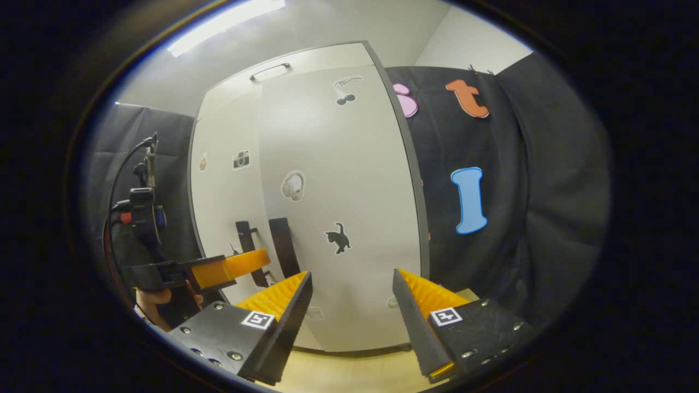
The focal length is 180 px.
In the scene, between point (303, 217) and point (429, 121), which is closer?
point (303, 217)

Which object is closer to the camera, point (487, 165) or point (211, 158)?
point (211, 158)

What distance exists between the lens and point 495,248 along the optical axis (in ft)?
1.738

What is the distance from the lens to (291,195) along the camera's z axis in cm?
27.5

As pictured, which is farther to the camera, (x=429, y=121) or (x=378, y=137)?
(x=429, y=121)

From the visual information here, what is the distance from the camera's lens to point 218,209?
286mm

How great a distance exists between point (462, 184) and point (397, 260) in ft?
1.533

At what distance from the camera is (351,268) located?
0.884 ft

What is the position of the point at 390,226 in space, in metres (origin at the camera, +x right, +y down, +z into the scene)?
(0.062, 0.046, 0.265)

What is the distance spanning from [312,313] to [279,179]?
0.976ft

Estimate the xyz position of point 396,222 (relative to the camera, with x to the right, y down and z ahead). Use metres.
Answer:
(0.071, 0.039, 0.265)

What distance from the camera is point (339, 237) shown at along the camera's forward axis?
0.887ft

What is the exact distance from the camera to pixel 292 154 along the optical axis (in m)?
0.276

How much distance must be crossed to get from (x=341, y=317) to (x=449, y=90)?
3.336 feet

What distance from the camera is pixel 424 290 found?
102mm

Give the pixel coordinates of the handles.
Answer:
(280, 245)

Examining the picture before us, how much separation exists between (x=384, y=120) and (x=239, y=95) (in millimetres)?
370

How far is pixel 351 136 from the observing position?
269mm
